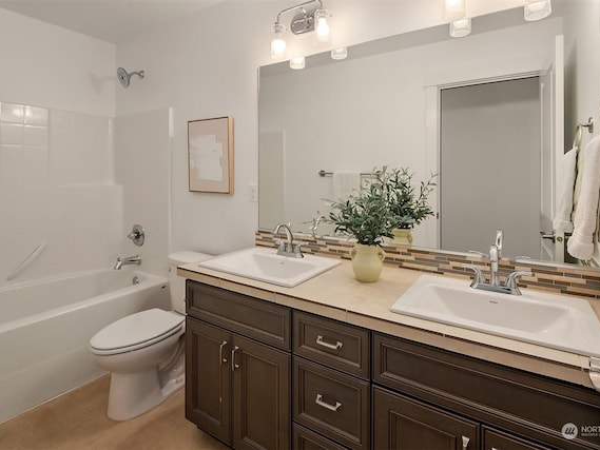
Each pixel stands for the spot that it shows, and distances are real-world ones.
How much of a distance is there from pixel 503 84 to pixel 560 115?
0.24 meters

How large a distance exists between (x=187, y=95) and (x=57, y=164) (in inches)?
46.3

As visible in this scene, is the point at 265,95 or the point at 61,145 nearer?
the point at 265,95

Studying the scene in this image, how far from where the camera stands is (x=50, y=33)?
255 cm

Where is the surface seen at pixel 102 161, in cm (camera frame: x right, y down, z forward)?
(-169, -54, 292)

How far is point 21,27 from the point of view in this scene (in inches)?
94.9

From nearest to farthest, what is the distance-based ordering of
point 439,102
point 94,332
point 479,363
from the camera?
point 479,363 < point 439,102 < point 94,332

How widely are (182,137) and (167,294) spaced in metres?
1.16

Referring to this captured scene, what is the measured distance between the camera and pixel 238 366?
4.63 ft

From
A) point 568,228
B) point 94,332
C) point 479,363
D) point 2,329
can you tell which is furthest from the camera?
point 94,332

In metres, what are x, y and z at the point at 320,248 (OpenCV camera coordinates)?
(0.11, 0.13, 1.88)

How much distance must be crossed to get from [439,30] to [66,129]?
8.89ft

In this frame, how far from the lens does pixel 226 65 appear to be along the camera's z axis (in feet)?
7.21

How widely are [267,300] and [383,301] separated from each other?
0.43m

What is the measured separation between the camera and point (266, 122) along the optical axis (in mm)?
2029

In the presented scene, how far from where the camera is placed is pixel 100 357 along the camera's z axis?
1711 mm

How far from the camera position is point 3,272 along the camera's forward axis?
2368 mm

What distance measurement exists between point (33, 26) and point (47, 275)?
5.99 ft

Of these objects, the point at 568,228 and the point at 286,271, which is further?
the point at 286,271

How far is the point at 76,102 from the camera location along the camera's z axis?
273cm

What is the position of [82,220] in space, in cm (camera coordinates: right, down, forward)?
(-177, -3, 276)

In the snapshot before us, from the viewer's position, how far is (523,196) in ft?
4.44

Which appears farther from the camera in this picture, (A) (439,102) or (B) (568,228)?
(A) (439,102)
